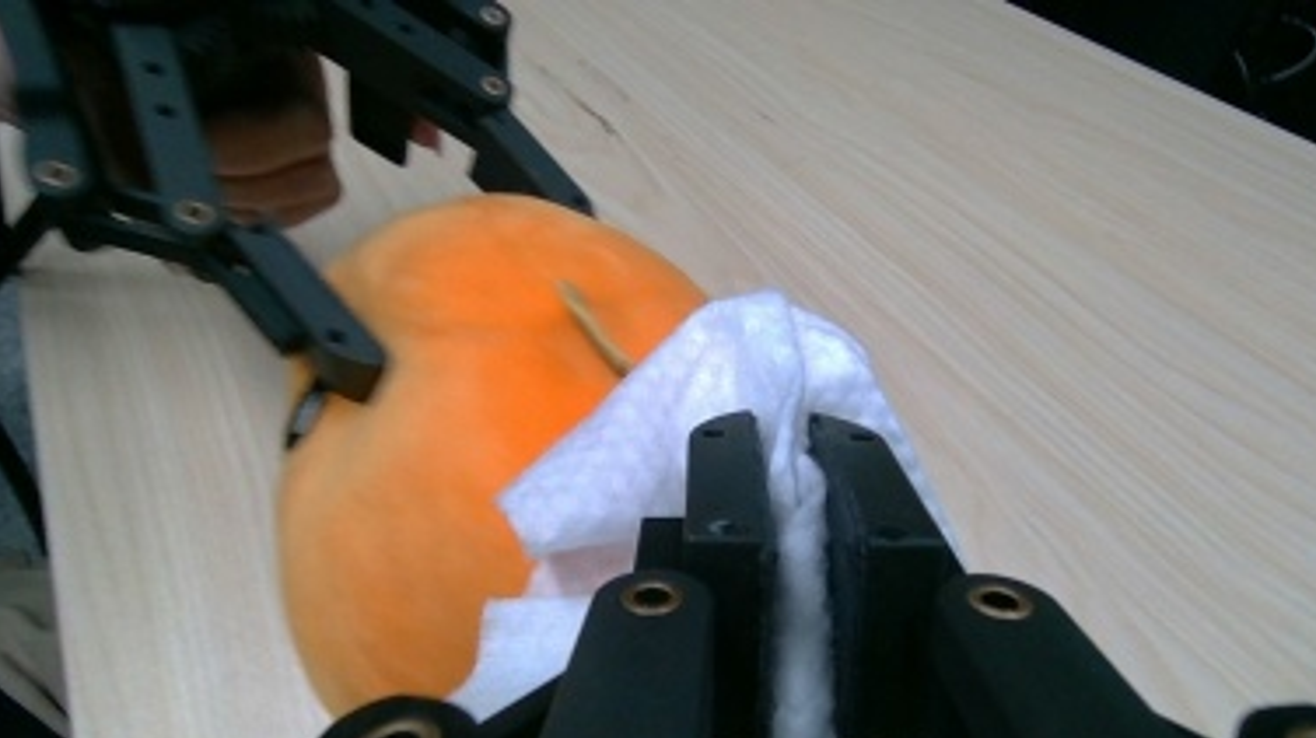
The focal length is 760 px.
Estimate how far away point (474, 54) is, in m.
0.194
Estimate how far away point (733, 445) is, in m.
0.088
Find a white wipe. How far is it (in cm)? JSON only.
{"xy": [757, 358], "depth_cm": 10.3}
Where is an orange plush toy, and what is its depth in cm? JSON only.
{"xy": [509, 299], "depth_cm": 13.8}
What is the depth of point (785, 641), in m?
0.083
